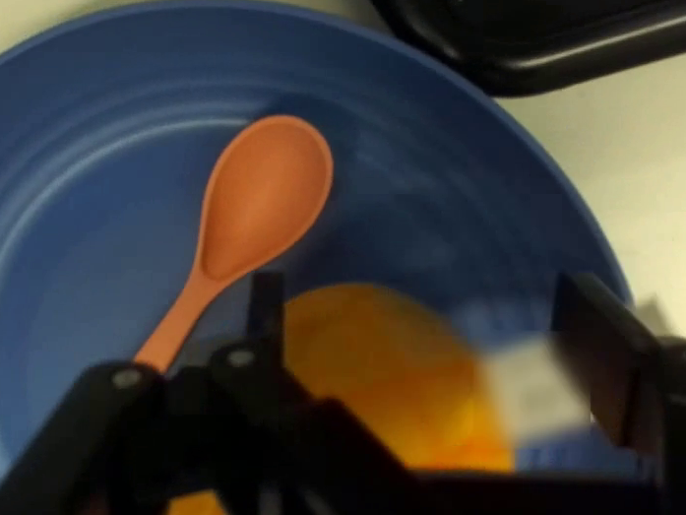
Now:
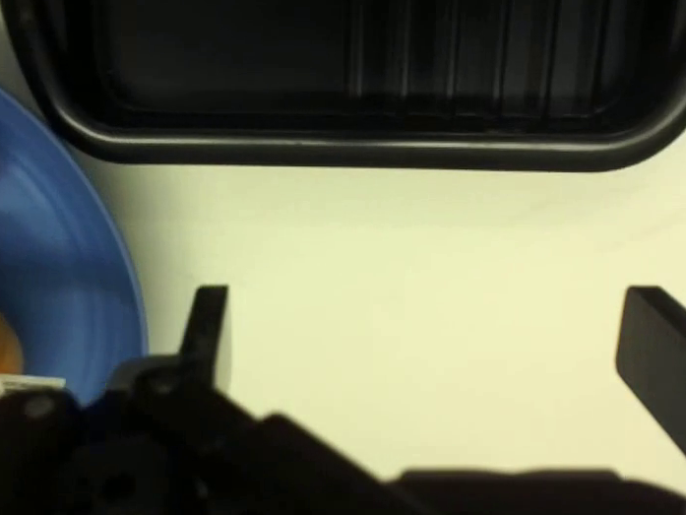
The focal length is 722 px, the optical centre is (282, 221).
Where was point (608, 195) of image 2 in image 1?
out of view
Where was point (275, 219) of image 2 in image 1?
out of view
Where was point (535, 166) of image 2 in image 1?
out of view
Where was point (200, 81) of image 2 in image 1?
out of view
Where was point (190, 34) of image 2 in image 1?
out of view
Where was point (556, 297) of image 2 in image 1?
out of view
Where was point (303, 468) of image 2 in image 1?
on the gripper
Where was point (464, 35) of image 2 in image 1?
out of view
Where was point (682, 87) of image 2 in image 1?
out of view
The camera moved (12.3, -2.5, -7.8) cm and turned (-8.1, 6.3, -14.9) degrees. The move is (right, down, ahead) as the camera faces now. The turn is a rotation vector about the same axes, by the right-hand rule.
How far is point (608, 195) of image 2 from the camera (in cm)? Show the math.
Same point in image 1: out of view, so can't triangulate
Estimated depth ≈ 29.7 cm
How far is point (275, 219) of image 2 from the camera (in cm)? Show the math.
Same point in image 1: out of view, so can't triangulate
Estimated depth ≈ 31.2 cm
